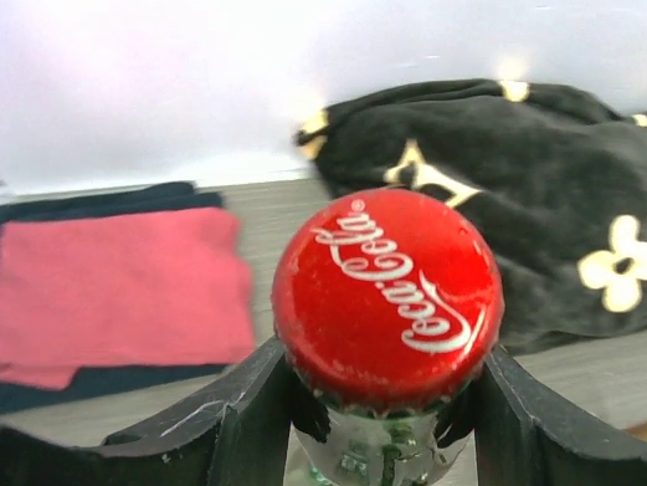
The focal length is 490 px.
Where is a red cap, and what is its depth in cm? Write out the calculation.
Pixel: (389, 298)
Edge pixels: (272, 298), (502, 298)
Span in the image = 502 - 272 = 230 px
True span ≈ 5.0 cm
Depth = focal length × true span / span in the image = 490 × 5.0 / 230 = 10.7 cm
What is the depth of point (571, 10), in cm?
55.1
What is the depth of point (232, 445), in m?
0.08
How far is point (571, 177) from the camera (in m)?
0.53
